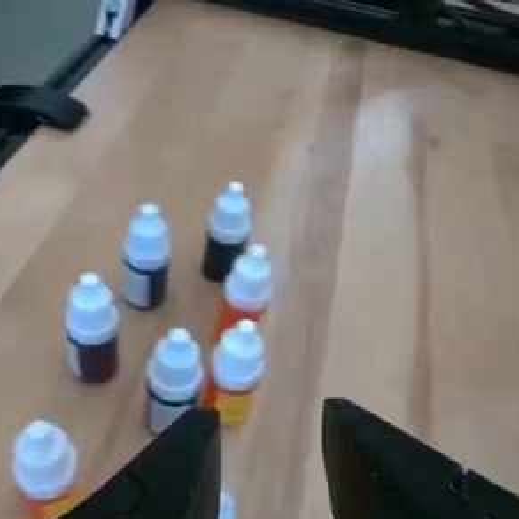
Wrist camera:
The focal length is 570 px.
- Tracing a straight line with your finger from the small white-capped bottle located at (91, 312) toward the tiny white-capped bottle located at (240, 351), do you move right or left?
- right
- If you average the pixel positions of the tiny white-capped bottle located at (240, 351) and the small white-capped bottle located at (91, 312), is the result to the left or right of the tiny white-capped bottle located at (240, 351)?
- left
